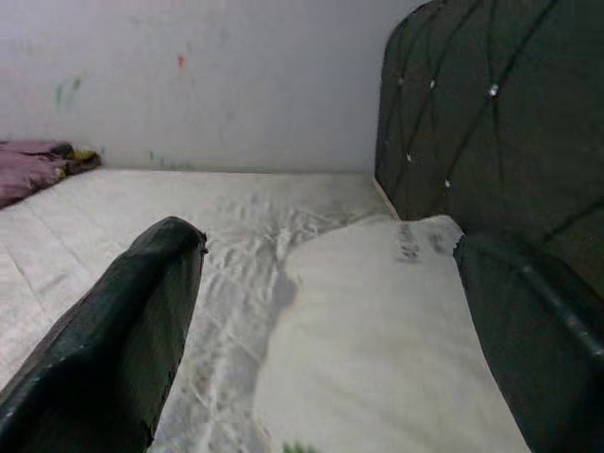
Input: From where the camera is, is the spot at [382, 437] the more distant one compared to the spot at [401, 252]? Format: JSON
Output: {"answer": false}
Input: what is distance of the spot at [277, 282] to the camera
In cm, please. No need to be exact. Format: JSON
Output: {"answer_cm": 57}
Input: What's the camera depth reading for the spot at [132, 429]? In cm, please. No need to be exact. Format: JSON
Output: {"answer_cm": 6}
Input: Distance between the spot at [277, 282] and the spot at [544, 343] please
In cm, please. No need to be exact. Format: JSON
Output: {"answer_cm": 51}
